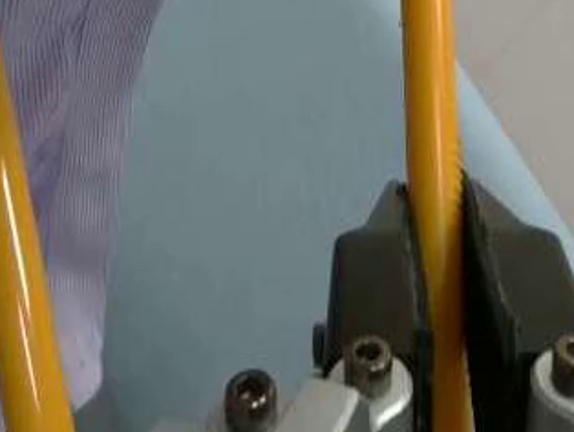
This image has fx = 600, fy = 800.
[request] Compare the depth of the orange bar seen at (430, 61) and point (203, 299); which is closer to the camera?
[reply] orange bar seen at (430, 61)
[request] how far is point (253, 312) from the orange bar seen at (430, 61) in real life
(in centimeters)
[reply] 40.9
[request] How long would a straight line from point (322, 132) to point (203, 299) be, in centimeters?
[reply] 15.0
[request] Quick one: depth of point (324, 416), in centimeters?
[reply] 7.5
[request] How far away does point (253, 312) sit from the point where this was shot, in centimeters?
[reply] 51.8
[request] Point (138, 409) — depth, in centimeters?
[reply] 54.1
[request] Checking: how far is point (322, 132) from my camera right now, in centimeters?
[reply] 52.0
